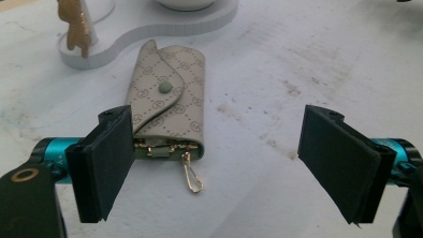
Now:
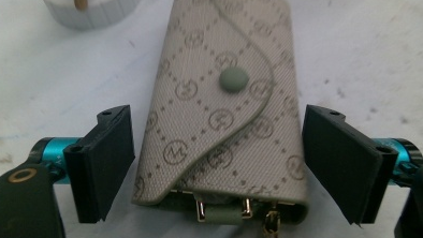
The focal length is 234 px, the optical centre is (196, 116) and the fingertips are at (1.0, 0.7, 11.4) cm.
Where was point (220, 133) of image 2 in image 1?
[157, 110]
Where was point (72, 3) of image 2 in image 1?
[80, 54]
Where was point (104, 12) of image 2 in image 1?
[97, 59]
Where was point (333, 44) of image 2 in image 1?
[232, 75]
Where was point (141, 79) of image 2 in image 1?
[118, 95]
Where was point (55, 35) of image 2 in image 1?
[65, 73]
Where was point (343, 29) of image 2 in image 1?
[238, 67]
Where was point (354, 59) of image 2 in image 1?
[242, 83]
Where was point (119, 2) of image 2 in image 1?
[107, 53]
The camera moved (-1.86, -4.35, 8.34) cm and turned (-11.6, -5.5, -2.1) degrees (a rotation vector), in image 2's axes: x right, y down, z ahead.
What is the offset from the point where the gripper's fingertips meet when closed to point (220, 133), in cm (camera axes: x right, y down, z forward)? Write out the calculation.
In image 1: (157, 110)
Lens distortion: small
Without the rotation = (157, 110) rotated by (11.6, 5.5, 2.1) degrees = (180, 61)
Parallax in y = 61 - 133 = -72 px
Pixels from centre = 61 - 116 = -55 px
Depth = (focal length * move down - pixels from centre * move ahead) / parallax = (234 * (-4.35) - (-55) * 8.34) / (-72) = (-1017.9 - (-458.7)) / (-72) = -559.2 / (-72) = 7.8 cm
Right of the camera = (x - centre x) * depth / focal length = (220 - 196) * 7.8 / 234 = 0.8 cm
Down from the camera = (y - centre y) * depth / focal length = (133 - 116) * 7.8 / 234 = 0.6 cm
Offset = (right, down, depth) - fingertips = (0.8, 0.6, 7.8) - (1.0, 0.7, 11.4) = (-0.2, -0.1, -3.6) cm
If I closed now, would that point be between the fingertips? maybe
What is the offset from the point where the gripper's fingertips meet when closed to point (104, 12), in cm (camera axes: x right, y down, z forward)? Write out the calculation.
In image 1: (97, 59)
Lens distortion: small
Without the rotation = (97, 59) rotated by (11.6, 5.5, 2.1) degrees = (119, 5)
Parallax in x = 119 - 104 = 15 px
Pixels from centre = 119 - 196 = -77 px
Depth = (focal length * move right - pixels from centre * move ahead) / parallax = (234 * (-1.86) - (-77) * 8.34) / 15 = (-435.24 - (-642.18)) / 15 = 206.94 / 15 = 13.8 cm
Right of the camera = (x - centre x) * depth / focal length = (104 - 196) * 13.8 / 234 = -5.4 cm
Down from the camera = (y - centre y) * depth / focal length = (12 - 116) * 13.8 / 234 = -6.1 cm
Offset = (right, down, depth) - fingertips = (-5.4, -6.1, 13.8) - (1.0, 0.7, 11.4) = (-6.4, -6.8, 2.4) cm
If I closed now, would that point be between the fingertips? no
